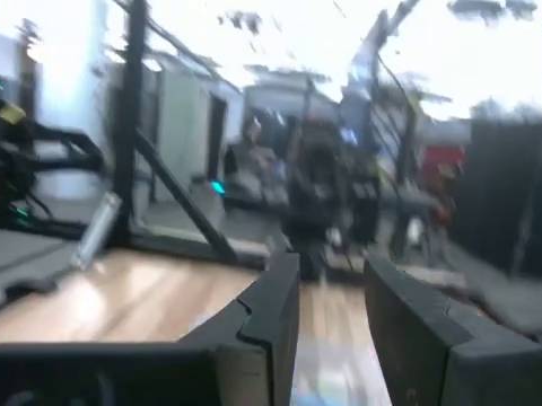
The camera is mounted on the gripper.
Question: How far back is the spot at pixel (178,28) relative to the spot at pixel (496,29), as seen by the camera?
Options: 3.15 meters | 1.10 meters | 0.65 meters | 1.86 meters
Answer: 0.65 meters

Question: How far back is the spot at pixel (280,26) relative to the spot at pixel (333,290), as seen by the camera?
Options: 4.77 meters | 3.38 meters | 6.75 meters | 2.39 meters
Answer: 3.38 meters

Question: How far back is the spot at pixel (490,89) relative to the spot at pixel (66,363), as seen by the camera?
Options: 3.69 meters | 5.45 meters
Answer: 3.69 meters

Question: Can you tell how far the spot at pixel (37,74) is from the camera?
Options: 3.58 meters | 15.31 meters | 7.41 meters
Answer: 3.58 meters

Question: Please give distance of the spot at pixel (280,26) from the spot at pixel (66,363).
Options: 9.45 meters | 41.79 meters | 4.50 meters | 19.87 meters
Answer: 4.50 meters

